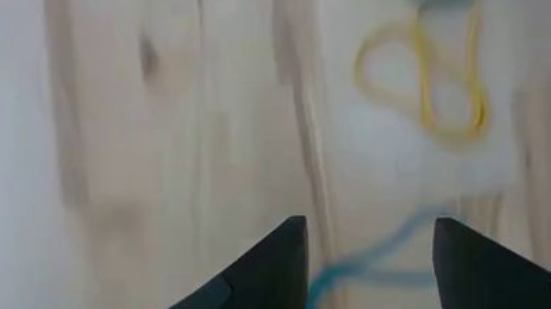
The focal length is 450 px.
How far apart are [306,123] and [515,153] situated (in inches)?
4.04

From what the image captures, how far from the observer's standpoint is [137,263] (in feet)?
0.729

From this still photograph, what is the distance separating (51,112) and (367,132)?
0.498ft

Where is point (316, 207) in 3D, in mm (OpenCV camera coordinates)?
(20, 25, 215)

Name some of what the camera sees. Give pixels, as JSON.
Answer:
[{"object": "blue band", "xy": [327, 277]}]

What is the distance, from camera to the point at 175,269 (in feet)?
0.723

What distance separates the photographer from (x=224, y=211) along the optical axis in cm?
22.0

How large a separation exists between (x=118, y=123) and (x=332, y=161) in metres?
0.104

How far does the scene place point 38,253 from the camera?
22.7 cm

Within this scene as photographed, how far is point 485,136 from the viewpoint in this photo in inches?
8.25

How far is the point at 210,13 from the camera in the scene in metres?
0.226

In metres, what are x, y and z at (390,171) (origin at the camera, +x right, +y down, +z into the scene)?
(0.056, 0.008, 0.213)

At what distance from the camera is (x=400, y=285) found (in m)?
0.210

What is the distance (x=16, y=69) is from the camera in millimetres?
233

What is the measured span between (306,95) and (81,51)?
111mm
